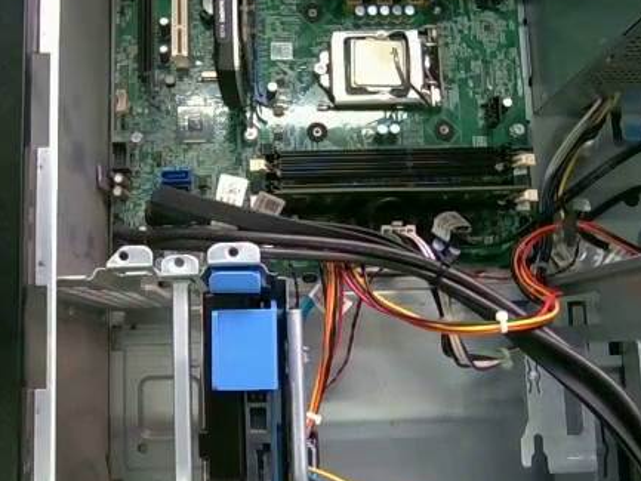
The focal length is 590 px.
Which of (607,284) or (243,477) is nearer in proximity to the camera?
(243,477)

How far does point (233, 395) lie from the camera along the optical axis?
7.34 inches

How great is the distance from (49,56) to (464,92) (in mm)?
248

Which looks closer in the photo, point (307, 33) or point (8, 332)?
point (8, 332)

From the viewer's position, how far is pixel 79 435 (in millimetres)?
258

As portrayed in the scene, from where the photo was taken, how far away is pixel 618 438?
0.741 ft

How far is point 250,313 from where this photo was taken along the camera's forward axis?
188mm

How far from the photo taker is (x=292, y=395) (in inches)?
7.62

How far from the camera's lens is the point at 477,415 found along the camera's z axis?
34.5 centimetres

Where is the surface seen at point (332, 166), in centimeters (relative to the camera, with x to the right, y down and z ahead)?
(0.6, -4.1, 34.0)

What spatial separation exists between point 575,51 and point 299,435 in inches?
10.15

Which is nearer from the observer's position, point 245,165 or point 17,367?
point 17,367

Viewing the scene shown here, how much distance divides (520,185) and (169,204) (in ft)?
0.614

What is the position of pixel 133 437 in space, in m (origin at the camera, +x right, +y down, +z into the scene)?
(-0.107, 0.113, 0.320)

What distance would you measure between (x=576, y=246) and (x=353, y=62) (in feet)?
0.540

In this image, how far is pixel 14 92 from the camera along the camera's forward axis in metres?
0.177

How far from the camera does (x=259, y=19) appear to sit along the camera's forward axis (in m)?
0.362

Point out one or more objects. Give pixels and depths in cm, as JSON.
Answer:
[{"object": "disk", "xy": [240, 351], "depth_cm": 18.5}]
